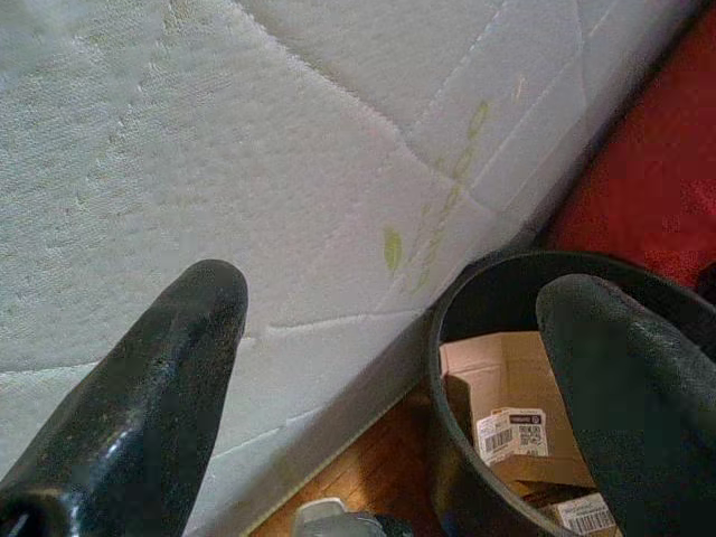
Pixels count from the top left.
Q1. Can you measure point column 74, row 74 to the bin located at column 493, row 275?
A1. 42.7 centimetres

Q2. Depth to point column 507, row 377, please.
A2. 50.6 centimetres

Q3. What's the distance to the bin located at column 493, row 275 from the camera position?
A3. 47.0 centimetres

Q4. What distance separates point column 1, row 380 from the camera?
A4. 13.1 centimetres

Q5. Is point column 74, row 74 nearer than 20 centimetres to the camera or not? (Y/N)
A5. Y

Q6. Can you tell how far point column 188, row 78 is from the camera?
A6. 11.2 centimetres

